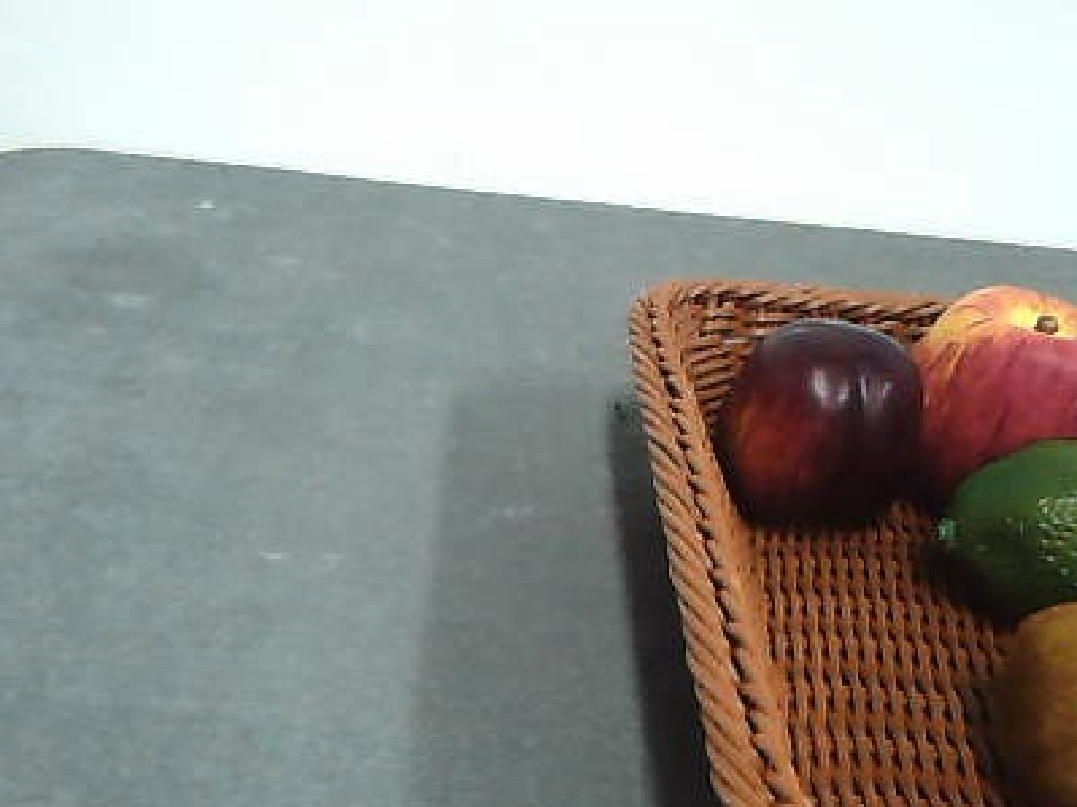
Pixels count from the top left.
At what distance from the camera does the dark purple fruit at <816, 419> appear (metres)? 0.366 metres or so.
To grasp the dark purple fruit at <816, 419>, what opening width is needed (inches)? Around 2.4 inches across.
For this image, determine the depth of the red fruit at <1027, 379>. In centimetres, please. The camera is 36.6 centimetres from the red fruit at <1027, 379>.
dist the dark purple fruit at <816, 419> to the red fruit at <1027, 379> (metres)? That's roughly 0.063 metres.
